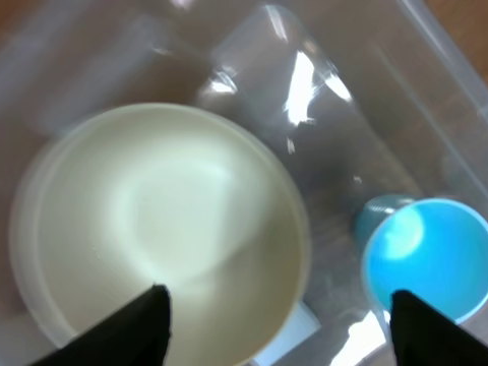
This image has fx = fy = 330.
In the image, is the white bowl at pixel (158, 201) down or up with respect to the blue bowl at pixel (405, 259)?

up

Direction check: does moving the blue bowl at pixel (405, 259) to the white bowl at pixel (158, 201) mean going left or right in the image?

left

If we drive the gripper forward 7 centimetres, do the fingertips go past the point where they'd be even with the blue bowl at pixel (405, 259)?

no

